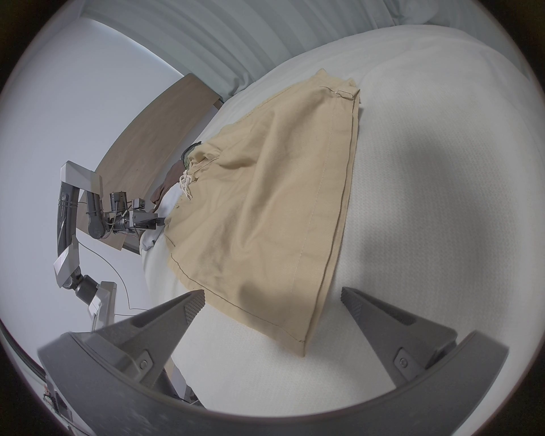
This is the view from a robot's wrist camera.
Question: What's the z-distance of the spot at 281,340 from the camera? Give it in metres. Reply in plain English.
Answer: Close to 0.082 m.

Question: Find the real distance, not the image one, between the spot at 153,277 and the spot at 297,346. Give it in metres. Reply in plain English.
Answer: 0.424 m or so.

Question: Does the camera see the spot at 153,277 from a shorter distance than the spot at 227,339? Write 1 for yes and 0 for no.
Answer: 0

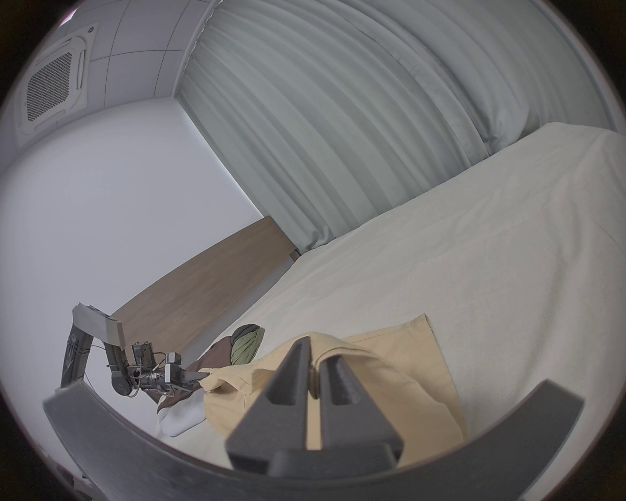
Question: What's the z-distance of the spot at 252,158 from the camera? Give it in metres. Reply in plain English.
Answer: Close to 1.194 m.

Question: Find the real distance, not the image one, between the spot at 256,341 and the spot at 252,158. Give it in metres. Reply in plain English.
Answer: 1.280 m or so.

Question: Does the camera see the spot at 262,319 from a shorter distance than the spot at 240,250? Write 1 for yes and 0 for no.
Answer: 1

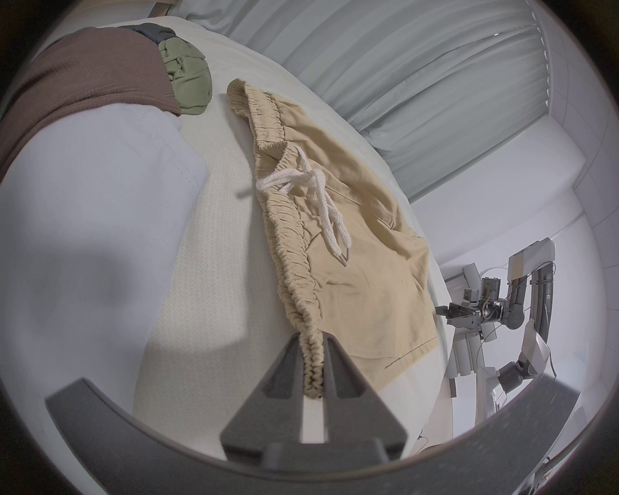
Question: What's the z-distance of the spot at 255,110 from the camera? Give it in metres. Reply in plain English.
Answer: Close to 0.129 m.

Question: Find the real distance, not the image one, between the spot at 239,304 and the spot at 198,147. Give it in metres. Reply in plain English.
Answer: 0.127 m or so.

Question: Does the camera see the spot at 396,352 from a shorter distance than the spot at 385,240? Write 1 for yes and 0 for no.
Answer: 1

